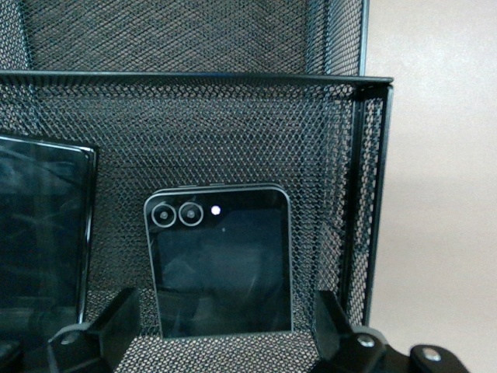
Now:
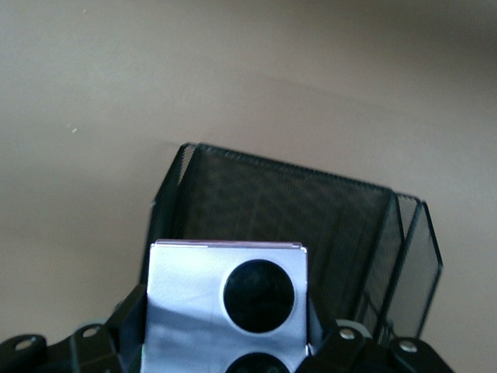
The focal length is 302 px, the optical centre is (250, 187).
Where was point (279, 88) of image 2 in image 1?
out of view
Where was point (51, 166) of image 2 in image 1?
out of view
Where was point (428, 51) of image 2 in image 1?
out of view
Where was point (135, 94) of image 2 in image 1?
out of view
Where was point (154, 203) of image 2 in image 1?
out of view
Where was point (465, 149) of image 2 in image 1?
out of view
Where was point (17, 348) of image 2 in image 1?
on the gripper
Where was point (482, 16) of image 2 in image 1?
out of view
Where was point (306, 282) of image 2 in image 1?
moved
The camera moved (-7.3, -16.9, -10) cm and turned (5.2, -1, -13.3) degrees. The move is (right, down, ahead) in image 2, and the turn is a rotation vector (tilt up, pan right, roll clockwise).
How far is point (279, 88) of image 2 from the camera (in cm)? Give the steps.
Match in image 1: out of view, so can't triangulate
Depth ~ 34.6 cm
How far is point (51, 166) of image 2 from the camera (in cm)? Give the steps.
Match in image 1: out of view, so can't triangulate
Depth ~ 35.8 cm
